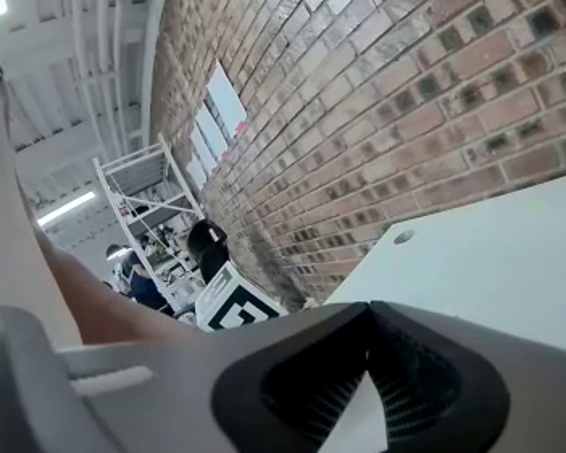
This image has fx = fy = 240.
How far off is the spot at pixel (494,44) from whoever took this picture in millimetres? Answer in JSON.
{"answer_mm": 241}
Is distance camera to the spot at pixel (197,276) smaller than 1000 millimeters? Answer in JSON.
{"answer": false}
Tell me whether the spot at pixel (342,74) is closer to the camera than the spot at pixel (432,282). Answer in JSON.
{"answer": false}
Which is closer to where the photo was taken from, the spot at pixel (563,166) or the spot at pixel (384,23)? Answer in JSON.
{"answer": "spot at pixel (563,166)"}
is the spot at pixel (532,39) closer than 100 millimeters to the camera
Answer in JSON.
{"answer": false}
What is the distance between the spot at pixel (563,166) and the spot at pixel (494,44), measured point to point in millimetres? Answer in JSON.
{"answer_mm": 280}
